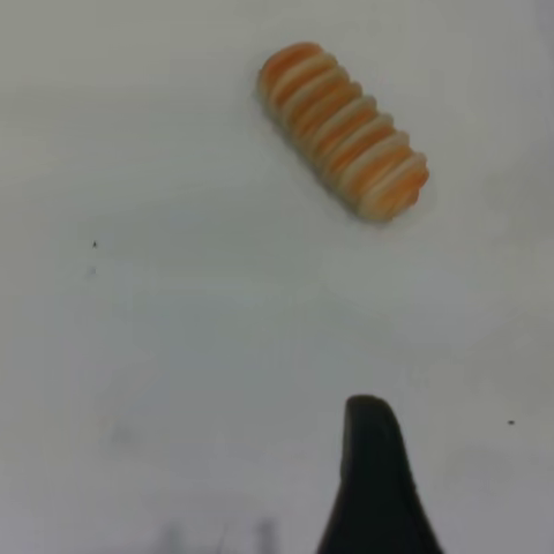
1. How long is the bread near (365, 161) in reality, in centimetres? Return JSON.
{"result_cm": 14.4}
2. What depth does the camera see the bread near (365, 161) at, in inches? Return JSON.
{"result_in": 18.6}
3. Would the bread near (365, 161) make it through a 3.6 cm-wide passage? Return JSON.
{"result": false}
